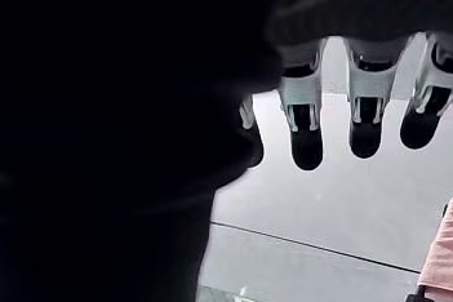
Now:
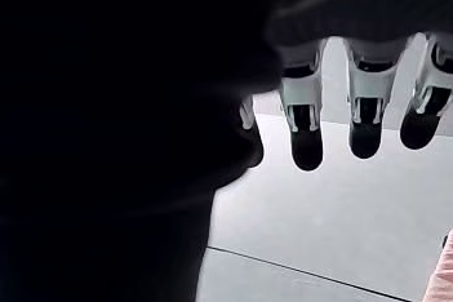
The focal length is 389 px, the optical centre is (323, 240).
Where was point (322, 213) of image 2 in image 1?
[319, 187]
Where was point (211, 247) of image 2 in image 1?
[212, 225]
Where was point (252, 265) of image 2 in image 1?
[251, 240]
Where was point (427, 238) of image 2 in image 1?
[428, 207]
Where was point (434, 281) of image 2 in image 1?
[434, 250]
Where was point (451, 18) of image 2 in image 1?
on the gripper
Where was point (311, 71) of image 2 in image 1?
on the gripper
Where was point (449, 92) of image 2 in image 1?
on the gripper
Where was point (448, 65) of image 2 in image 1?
on the gripper
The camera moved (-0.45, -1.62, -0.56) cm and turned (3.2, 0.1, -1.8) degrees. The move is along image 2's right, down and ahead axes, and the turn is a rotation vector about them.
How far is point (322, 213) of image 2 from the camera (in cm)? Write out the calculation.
Same point in image 1: (319, 187)
Lens distortion: small
Without the rotation = (319, 187) rotated by (-3.2, -0.1, 1.8) degrees = (320, 209)
Parallax in y = 209 − 213 = -4 px, too small to triangulate
Depth by eye ≈ 128.6 cm
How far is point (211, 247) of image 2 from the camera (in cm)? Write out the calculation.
Same point in image 1: (212, 225)
Lens distortion: small
Without the rotation = (212, 225) rotated by (-3.2, -0.1, 1.8) degrees = (212, 243)
Parallax in y = 243 − 247 = -4 px, too small to triangulate
Depth by eye ≈ 120.3 cm
